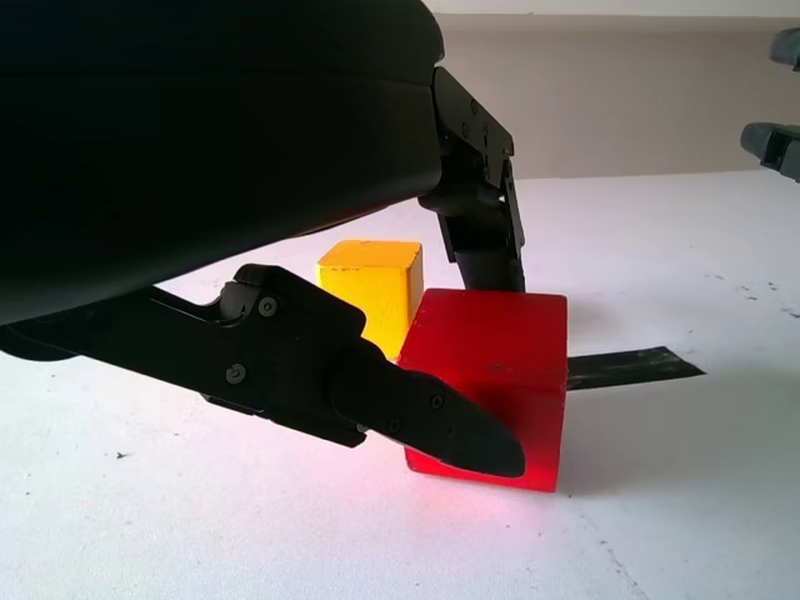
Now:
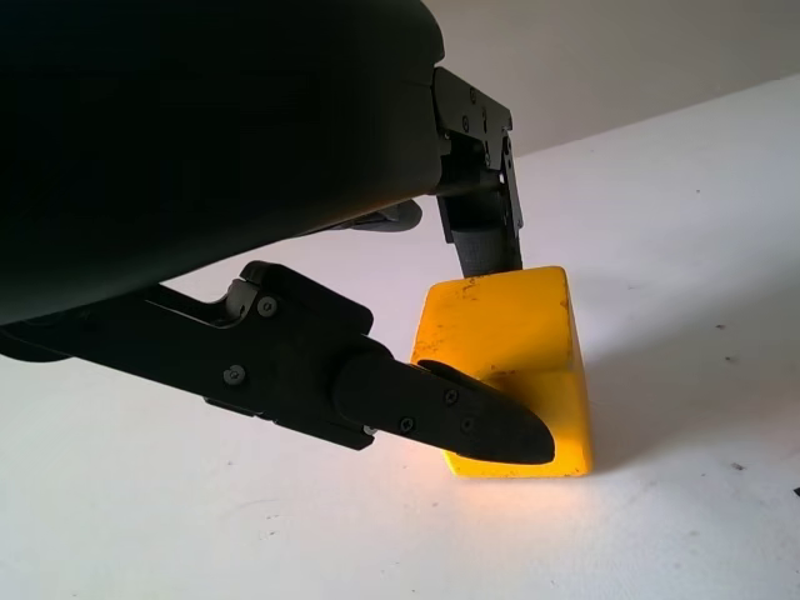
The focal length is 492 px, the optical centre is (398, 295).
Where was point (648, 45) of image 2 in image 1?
[577, 111]
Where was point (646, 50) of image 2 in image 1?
[576, 114]
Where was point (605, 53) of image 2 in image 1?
[544, 108]
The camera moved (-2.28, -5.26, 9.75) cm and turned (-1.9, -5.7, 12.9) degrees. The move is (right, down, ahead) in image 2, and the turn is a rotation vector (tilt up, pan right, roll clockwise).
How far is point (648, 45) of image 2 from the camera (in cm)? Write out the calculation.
Same point in image 1: (577, 111)
Lens distortion: small
Without the rotation = (577, 111) rotated by (1.9, 5.7, -12.9) degrees = (586, 42)
Parallax in x = 586 - 648 = -62 px
Pixels from centre = 586 - 398 = 188 px
Depth = (focal length * move right - pixels from centre * move ahead) / parallax = (492 * (-2.28) - 188 * 9.75) / (-62) = (-1121.76 - 1833) / (-62) = -2954.76 / (-62) = 47.7 cm
